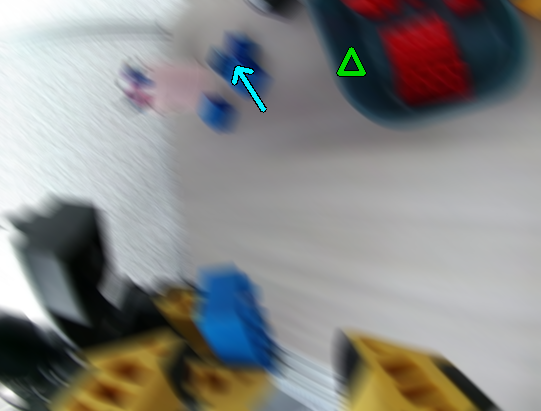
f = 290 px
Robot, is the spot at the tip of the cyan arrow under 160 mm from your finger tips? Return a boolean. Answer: false
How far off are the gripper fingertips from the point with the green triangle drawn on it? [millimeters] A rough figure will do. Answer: 223
